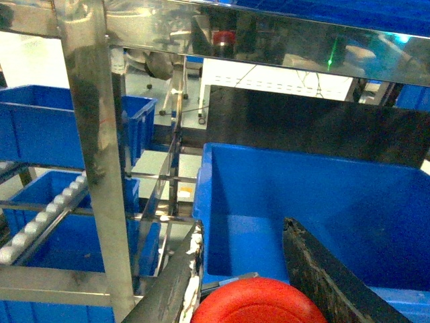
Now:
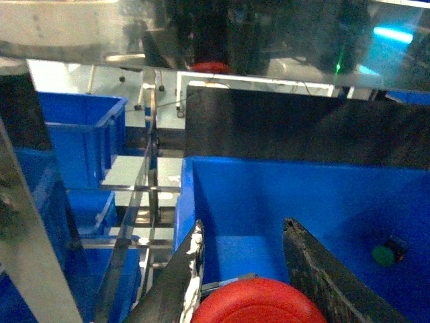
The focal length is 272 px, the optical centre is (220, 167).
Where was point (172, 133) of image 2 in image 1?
[194, 133]
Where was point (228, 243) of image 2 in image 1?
[238, 220]
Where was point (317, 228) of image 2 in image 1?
[317, 214]
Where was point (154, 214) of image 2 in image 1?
[172, 207]
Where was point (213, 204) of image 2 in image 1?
[227, 186]
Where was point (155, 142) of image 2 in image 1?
[178, 141]
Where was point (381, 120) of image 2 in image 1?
[375, 121]
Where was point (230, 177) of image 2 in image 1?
[242, 162]
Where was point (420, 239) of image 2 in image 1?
[409, 228]
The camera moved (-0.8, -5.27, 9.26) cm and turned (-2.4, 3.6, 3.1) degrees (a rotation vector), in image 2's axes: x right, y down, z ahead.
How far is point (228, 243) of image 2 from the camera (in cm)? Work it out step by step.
Same point in image 1: (238, 220)
Lens distortion: small
Corrected for the turn = (238, 220) rotated by (2.4, -3.6, -3.1) degrees = (223, 208)
Shift in y = 208 - 243 = -35 px
Pixels from centre = 208 - 167 = 41 px
Depth = (focal length × move down - pixels from centre × move ahead) / shift = (272 × (-5.27) - 41 × 9.26) / (-35) = (-1433.44 - 379.66) / (-35) = -1813.1 / (-35) = 51.8 cm
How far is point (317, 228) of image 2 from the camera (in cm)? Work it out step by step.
Same point in image 1: (317, 214)
Lens distortion: small
Corrected for the turn = (317, 214) rotated by (2.4, -3.6, -3.1) degrees = (300, 197)
Shift in y = 197 - 228 = -31 px
Pixels from centre = 197 - 167 = 30 px
Depth = (focal length × move down - pixels from centre × move ahead) / shift = (272 × (-5.27) - 30 × 9.26) / (-31) = (-1433.44 - 277.8) / (-31) = -1711.24 / (-31) = 55.2 cm
